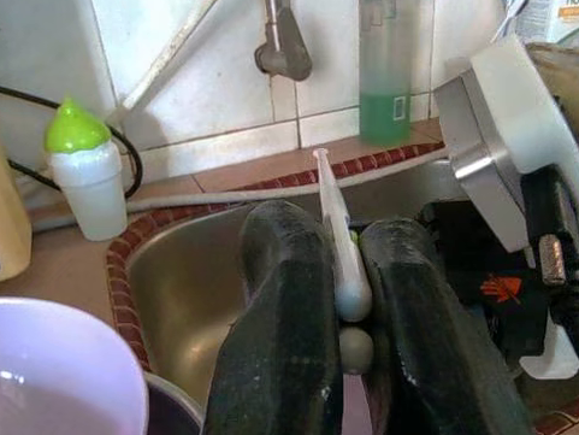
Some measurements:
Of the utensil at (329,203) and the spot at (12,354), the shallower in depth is the utensil at (329,203).
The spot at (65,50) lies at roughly 17 in from the camera.
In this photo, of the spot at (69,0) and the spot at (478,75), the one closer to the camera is the spot at (478,75).
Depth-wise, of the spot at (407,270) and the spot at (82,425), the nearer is the spot at (407,270).
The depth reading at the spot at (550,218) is 4 in.
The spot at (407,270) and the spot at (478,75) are 3 in apart.
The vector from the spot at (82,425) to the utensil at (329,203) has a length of 7 in.
